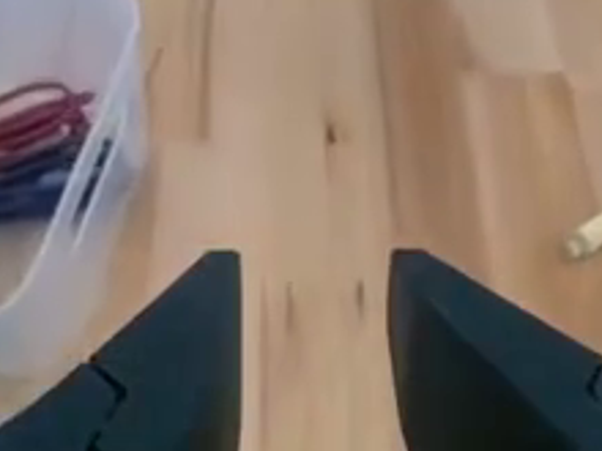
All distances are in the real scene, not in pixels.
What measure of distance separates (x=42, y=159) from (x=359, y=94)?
0.140 metres

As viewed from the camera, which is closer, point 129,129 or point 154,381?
point 154,381

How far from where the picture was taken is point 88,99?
367 millimetres

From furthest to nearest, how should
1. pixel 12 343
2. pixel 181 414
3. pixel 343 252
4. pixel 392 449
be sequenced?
pixel 343 252 → pixel 392 449 → pixel 12 343 → pixel 181 414

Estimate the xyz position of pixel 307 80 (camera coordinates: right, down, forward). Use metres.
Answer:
(0.003, -0.066, 0.397)

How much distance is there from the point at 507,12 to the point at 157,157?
6.87 inches

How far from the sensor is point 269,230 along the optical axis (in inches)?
14.10

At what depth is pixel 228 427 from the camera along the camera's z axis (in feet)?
0.291

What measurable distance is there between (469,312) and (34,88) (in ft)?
0.995

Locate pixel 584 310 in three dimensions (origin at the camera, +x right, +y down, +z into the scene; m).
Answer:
(0.102, 0.030, 0.333)

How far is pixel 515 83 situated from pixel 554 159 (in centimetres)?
4.2

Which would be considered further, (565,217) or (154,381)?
(565,217)

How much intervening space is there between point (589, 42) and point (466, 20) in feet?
0.179

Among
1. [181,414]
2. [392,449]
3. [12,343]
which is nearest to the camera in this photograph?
[181,414]

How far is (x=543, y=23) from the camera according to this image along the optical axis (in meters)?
0.406

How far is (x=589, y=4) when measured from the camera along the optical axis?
0.409m

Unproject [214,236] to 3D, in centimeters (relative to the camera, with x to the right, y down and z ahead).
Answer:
(-3.5, 0.4, 35.9)

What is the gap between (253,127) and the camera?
0.386 m

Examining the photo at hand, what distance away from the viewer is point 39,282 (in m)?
0.271

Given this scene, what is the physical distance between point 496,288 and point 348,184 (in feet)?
0.237

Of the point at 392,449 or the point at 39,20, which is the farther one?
the point at 39,20

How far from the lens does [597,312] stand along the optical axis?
0.332 m

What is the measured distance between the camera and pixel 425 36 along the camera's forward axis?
1.330 ft
